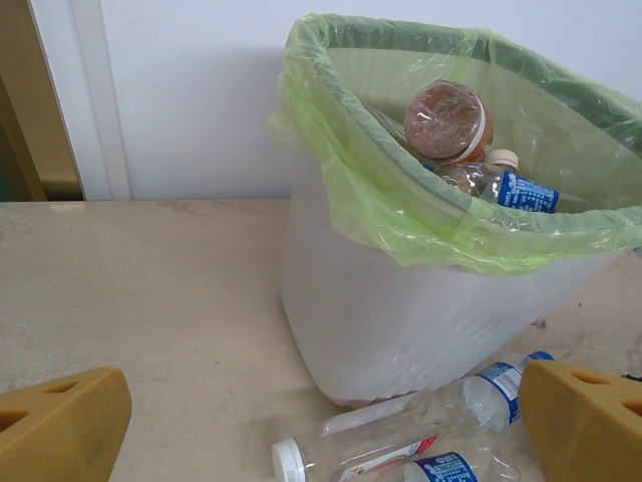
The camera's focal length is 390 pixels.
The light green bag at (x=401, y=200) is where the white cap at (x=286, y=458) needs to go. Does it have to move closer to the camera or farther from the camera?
Closer
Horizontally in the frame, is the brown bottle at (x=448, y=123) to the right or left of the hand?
Right
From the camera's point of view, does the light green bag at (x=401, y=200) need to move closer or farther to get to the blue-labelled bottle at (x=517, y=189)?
Farther
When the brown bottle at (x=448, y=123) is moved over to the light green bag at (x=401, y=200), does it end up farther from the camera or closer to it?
Closer
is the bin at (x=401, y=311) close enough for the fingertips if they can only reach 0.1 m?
No
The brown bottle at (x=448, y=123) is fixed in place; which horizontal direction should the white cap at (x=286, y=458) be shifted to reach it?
Right
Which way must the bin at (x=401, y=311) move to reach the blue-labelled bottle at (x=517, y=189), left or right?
Right
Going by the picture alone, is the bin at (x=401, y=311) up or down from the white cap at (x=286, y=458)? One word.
Up
